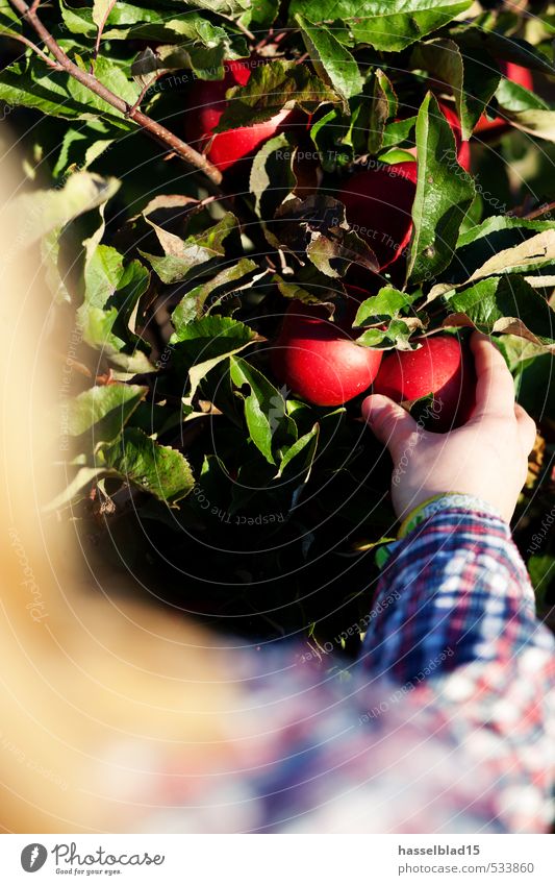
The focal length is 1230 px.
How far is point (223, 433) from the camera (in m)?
0.685
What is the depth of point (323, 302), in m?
0.632
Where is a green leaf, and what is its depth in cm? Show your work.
Pixel: (436, 195)
Edges: (428, 278), (432, 95)
Size in the image = √((432 − 428)² + (278 − 95)²) = 183 px
Real size ≈ 9.5 cm
Distance from the camera = focal length × real size ÷ size in the image = 1230 × 9.5 ÷ 183 = 63.9 cm
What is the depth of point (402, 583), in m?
0.640
